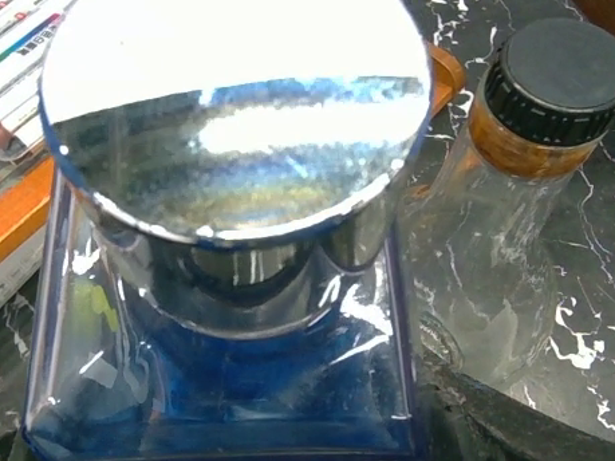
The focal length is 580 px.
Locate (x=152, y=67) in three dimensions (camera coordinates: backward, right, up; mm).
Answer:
(-64, -17, 18)

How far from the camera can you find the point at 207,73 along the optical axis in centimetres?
6.4

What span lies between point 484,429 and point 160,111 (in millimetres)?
60

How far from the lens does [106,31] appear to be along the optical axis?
0.216 ft

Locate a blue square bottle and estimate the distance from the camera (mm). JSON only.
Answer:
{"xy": [227, 383], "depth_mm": 79}

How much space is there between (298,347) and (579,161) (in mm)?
90

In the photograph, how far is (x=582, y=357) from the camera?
35.4 centimetres

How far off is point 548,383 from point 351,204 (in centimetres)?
33.2

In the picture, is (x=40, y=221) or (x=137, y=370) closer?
(x=137, y=370)

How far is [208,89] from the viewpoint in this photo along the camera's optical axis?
0.063m

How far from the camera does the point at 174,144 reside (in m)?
0.061

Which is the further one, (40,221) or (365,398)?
(40,221)

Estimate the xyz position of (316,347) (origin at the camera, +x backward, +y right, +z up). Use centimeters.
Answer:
(-8.1, 0.1, -1.7)

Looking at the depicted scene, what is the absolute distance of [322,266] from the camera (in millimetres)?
68

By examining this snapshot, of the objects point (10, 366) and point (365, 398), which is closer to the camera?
point (365, 398)

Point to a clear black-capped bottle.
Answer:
(515, 208)

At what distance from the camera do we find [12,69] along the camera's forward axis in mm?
242

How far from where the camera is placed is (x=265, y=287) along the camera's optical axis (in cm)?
6.7

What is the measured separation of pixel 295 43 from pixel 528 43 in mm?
80
